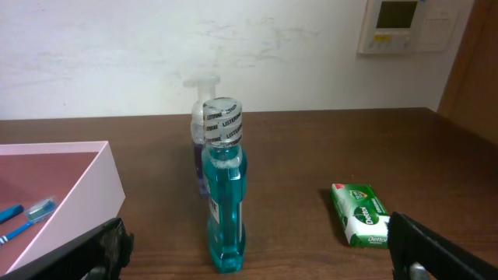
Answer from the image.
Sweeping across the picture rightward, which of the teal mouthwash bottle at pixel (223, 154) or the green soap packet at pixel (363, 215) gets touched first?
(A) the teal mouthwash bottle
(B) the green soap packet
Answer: A
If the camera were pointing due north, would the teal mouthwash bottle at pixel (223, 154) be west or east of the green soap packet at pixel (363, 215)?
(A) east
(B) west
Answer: B
